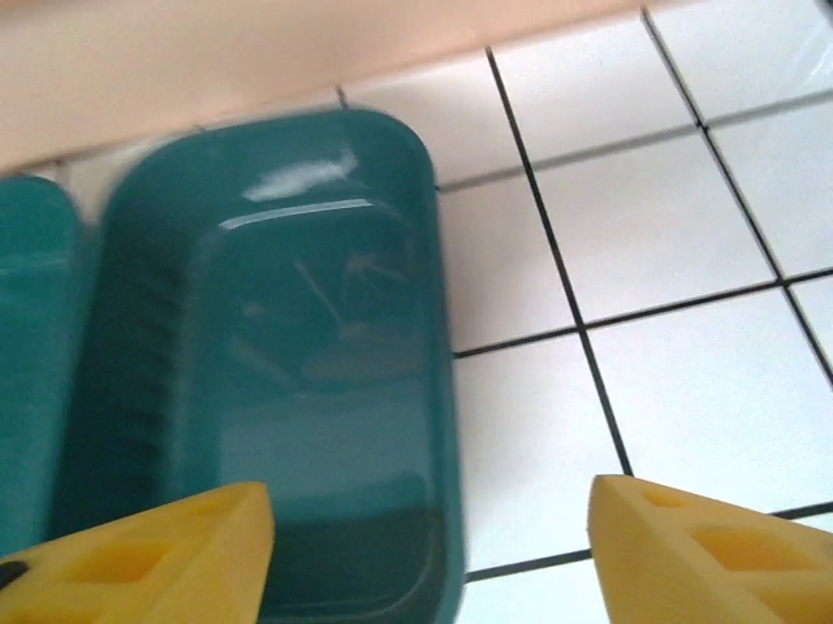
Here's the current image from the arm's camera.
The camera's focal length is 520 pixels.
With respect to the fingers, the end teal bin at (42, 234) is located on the left.
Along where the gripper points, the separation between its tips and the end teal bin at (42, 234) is 0.216m.
